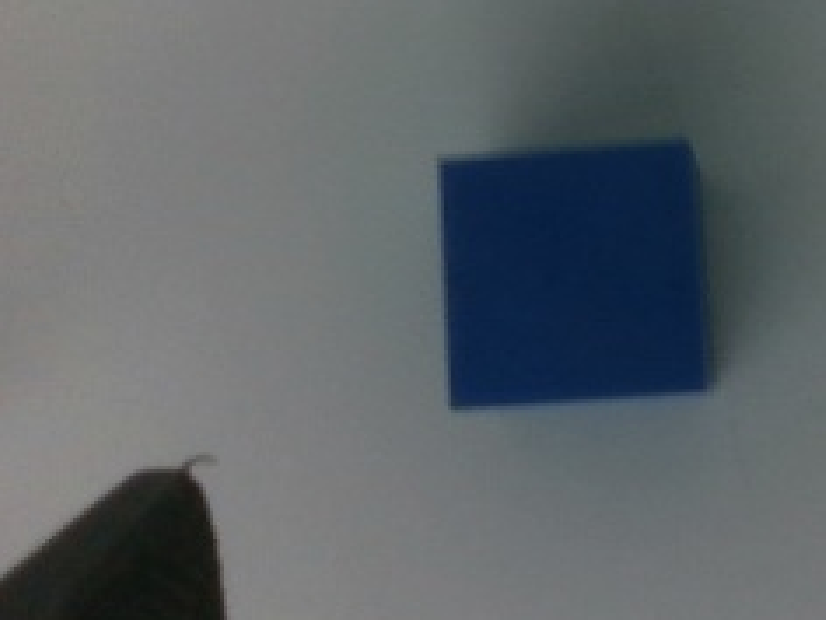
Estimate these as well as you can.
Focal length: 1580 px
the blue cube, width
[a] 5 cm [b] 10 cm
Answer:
[a]
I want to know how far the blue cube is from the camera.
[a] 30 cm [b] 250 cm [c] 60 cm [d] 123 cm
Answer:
[a]
